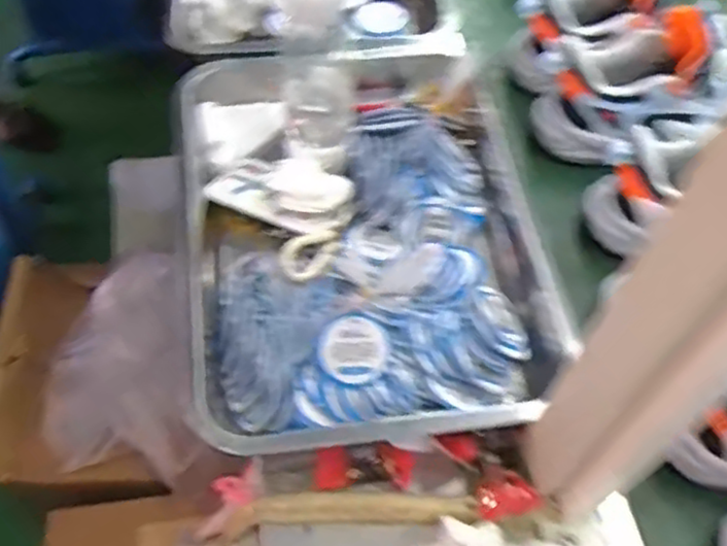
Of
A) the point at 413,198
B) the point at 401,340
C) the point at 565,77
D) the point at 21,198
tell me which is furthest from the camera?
the point at 21,198

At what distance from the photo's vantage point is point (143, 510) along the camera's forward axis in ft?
3.091

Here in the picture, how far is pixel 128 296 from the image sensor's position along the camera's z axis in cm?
94.9

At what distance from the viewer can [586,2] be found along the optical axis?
0.712 meters

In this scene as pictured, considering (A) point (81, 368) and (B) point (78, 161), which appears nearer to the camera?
(A) point (81, 368)

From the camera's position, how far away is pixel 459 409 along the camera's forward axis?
1.567 ft

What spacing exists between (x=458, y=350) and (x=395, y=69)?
276 mm

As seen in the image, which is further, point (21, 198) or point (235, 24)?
point (21, 198)

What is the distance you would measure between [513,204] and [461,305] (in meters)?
0.125

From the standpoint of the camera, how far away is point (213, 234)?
604 mm

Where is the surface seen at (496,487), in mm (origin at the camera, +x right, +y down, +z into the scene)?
(84, 136, 476)

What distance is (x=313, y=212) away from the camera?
1.916 feet

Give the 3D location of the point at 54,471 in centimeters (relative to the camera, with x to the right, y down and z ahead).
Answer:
(-38.2, 24.5, 92.8)

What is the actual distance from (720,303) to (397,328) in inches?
10.55

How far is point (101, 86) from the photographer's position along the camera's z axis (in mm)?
1664

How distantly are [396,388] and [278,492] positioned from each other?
10.2cm

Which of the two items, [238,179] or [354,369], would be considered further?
[238,179]

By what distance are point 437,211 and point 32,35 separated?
1.332 meters

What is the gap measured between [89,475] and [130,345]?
166mm

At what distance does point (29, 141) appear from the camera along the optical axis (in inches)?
63.19

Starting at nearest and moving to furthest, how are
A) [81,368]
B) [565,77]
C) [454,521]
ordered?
1. [454,521]
2. [565,77]
3. [81,368]

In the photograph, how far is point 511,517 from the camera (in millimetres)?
484

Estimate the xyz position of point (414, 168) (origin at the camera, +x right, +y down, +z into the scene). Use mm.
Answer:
(41, -83, 600)
